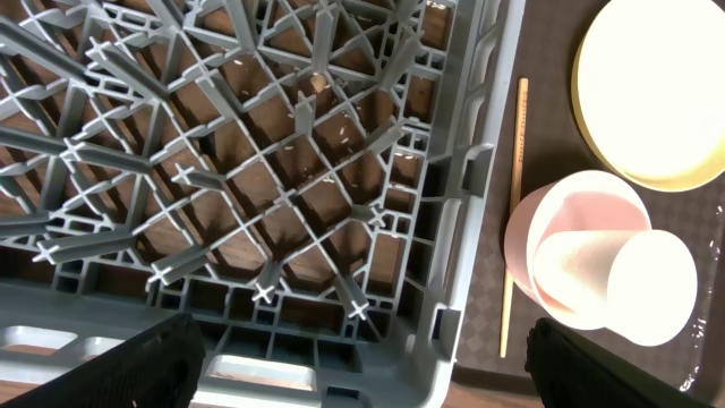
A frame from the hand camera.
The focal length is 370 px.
the point at (297,254) depth:
27.1 cm.
the point at (286,309) camera distance:
28.2 cm.
the point at (300,153)–the point at (454,127) distance:
11.9 cm.
the point at (434,137)–the point at (644,331) distance:
19.0 cm.
estimated depth of the point at (300,153):
28.9 cm.
camera range to the point at (454,127):
25.3 cm.
the point at (434,137) depth value:
28.0 cm.
